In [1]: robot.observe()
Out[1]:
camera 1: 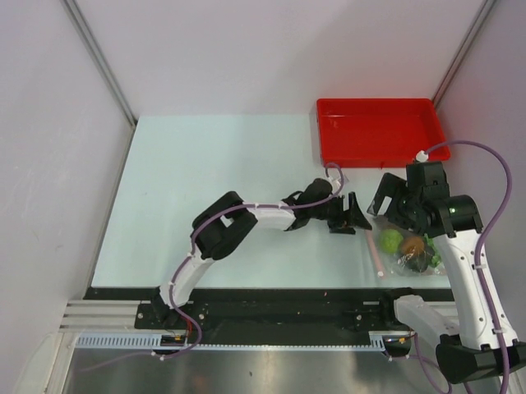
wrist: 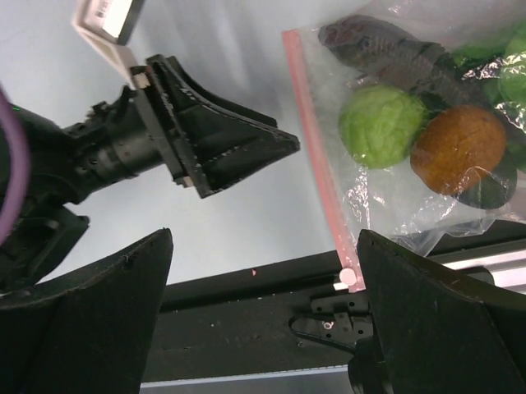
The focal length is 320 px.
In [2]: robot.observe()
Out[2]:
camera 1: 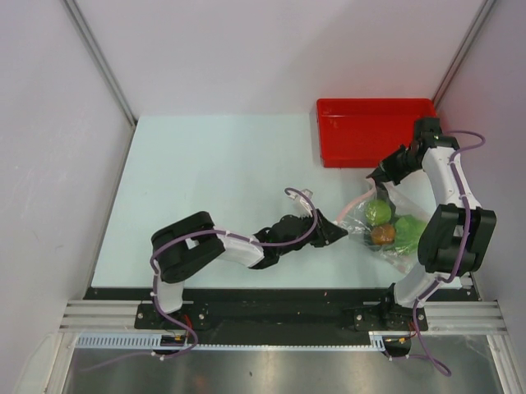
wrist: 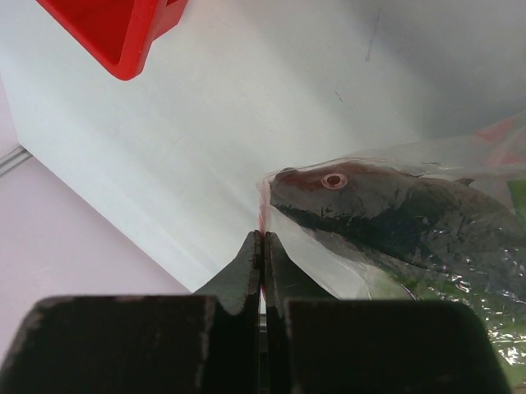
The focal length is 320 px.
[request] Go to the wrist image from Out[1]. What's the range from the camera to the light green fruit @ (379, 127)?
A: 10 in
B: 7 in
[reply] A
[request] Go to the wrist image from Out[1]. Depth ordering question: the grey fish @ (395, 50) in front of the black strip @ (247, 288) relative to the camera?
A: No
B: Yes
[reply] B
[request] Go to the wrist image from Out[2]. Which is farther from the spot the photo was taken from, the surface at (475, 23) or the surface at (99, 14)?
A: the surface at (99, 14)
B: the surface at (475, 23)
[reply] A
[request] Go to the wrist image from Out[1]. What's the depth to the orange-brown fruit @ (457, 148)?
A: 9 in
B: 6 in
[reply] A
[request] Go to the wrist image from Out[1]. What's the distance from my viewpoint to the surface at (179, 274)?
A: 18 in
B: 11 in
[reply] A
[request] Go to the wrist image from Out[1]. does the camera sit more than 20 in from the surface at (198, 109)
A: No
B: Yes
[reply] A
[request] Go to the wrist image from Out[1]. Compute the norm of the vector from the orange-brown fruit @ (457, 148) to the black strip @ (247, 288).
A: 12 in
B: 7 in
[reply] A
